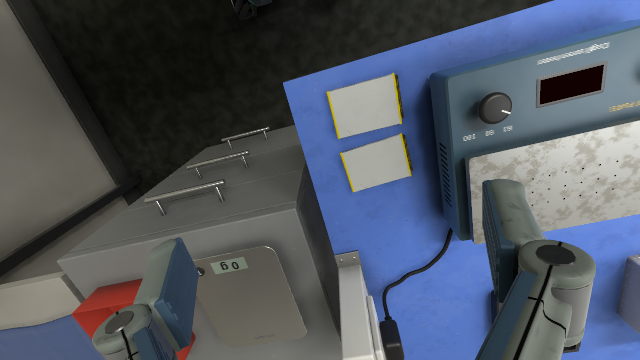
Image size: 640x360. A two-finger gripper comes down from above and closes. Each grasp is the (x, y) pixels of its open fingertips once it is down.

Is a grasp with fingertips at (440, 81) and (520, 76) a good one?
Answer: No

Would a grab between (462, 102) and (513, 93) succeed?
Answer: Yes

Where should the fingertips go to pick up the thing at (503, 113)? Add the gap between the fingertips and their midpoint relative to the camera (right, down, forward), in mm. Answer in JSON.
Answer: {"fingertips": [[474, 131], [501, 79]], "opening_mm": 52, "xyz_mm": [165, -73, 283]}

